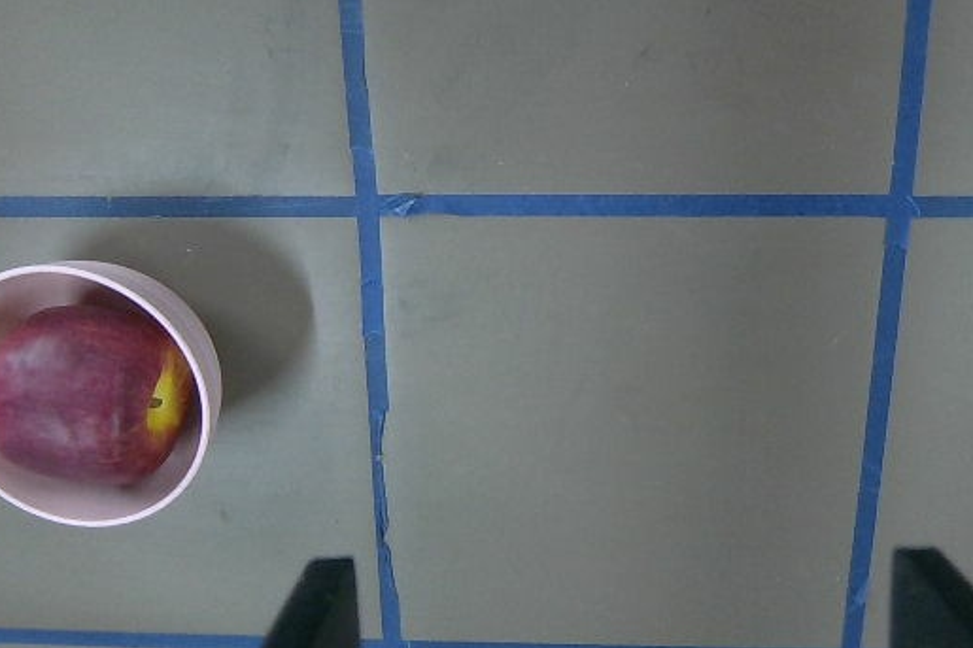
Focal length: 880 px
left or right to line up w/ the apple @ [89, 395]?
The lateral correction needed for the apple @ [89, 395] is to the left.
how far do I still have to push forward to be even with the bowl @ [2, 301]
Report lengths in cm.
Counting only the direction the gripper points, the bowl @ [2, 301] is ahead of the jaw tips by 22.1 centimeters.
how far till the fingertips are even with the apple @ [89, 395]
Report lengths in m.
In the pointing direction, the distance still to close between the jaws and the apple @ [89, 395] is 0.191 meters.
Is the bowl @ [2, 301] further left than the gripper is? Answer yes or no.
yes
